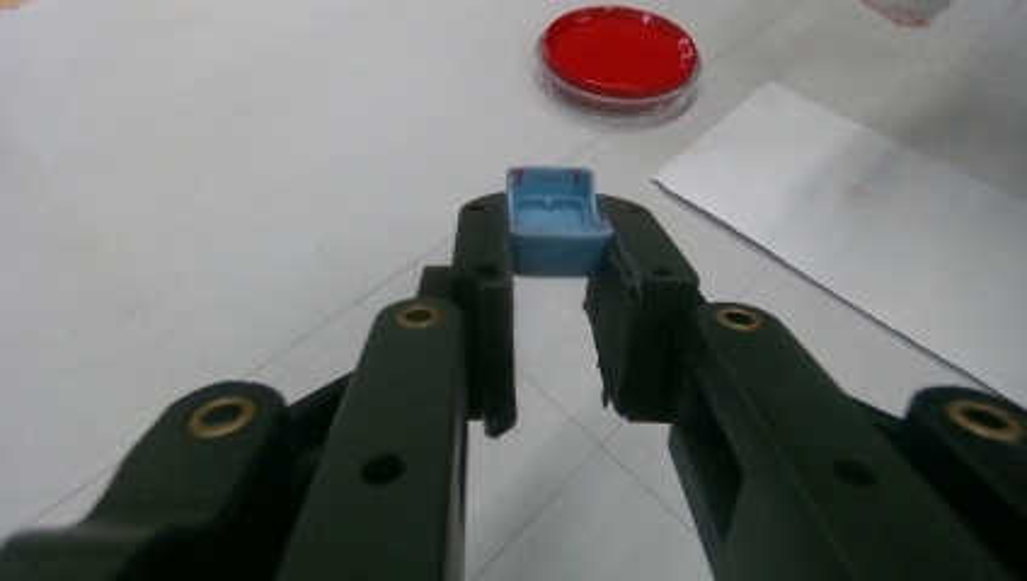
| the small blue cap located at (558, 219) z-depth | 11 cm |
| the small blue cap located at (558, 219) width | 2 cm |
